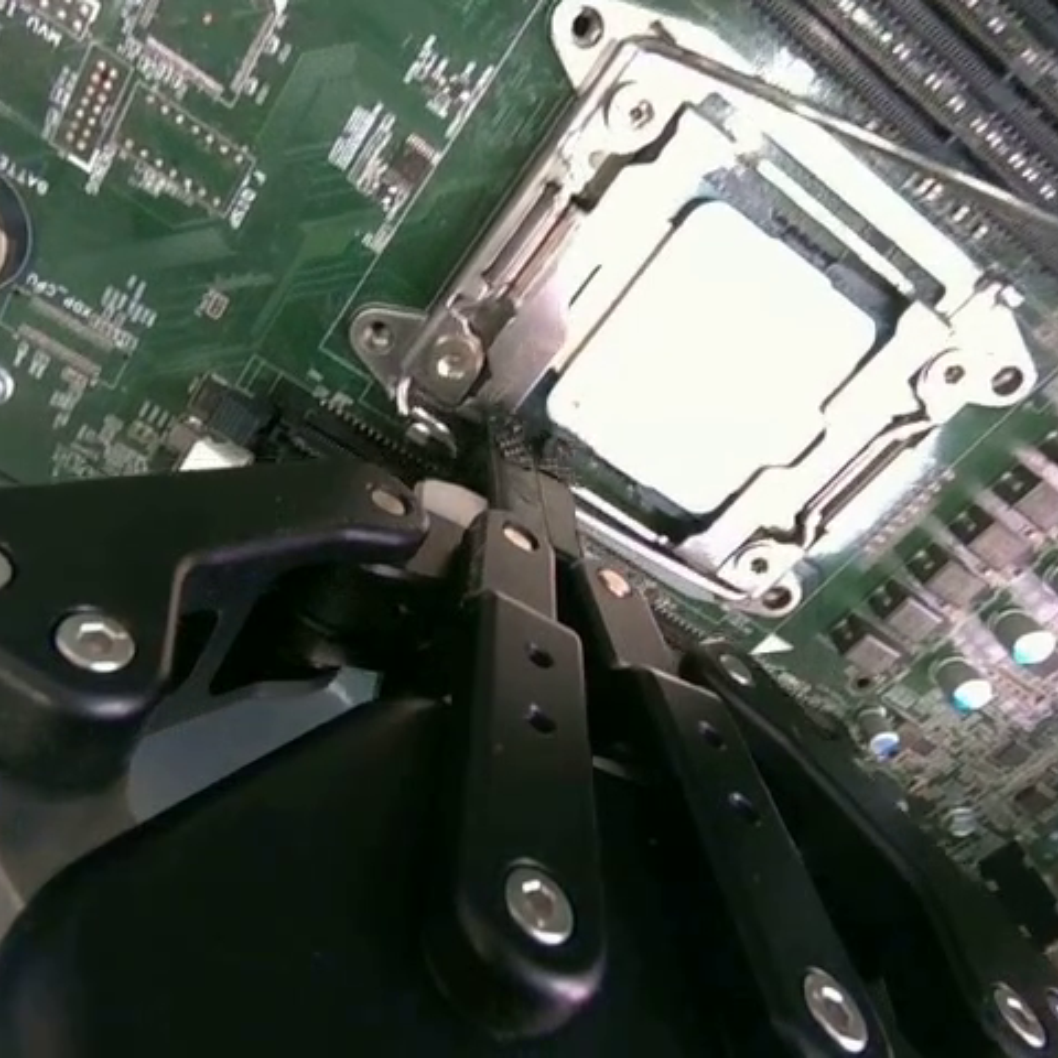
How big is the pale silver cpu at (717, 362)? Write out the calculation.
Physical span ≈ 4.4 cm
Endpoints: (629, 474), (802, 257)
Apparent span = √((802 - 629)² + (474 - 257)²) = 278 px
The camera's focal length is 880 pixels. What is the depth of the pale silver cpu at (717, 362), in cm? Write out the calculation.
Distance = focal length × physical span / apparent span = 880 × 4.4 / 278 = 13.9 cm
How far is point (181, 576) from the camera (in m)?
0.082
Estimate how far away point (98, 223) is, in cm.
14.0
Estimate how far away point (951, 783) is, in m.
0.199
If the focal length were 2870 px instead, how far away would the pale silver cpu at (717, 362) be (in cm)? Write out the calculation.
Distance = focal length × physical span / apparent span = 2870 × 4.4 / 278 = 45.4 cm
